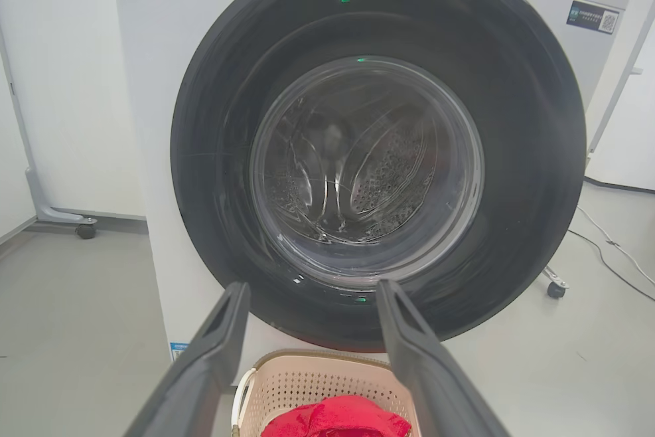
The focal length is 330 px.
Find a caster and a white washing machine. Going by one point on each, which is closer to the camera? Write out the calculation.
Caster: pixel (556, 291), depth: about 107.3 cm
White washing machine: pixel (362, 125), depth: about 43.6 cm
Comparison: 43.6 < 107.3
Closer to the camera: white washing machine
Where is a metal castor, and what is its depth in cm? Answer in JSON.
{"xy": [84, 230], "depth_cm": 104.8}
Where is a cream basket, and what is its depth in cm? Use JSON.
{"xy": [294, 377], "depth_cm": 57.4}
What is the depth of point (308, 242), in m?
0.52
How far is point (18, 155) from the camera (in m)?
0.91
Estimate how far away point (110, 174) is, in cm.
97.4
